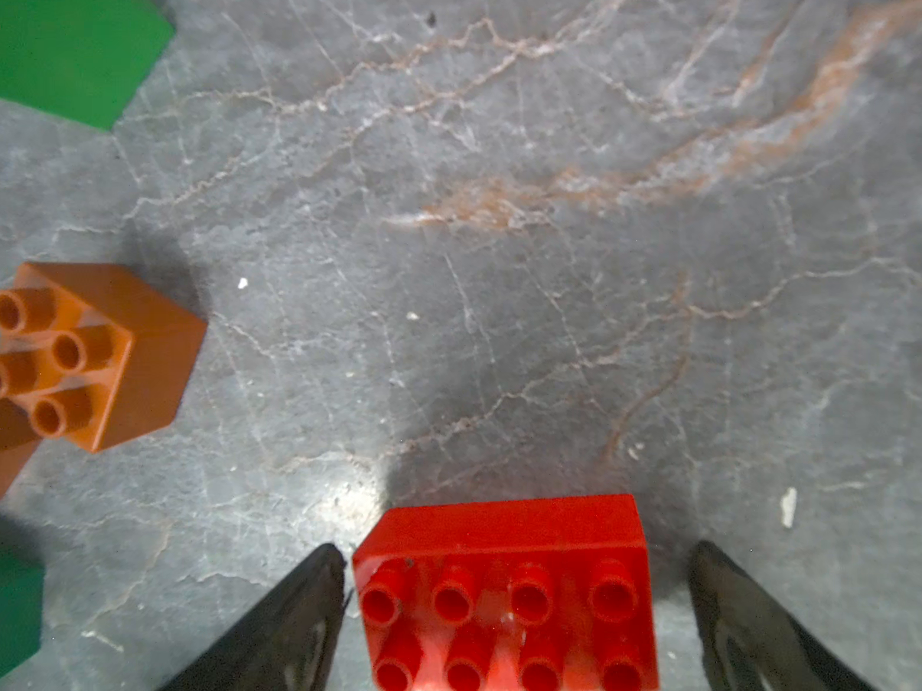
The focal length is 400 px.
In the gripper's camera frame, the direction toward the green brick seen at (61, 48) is up.
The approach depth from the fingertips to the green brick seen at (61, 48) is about 1.5in.
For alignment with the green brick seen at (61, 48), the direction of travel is left.
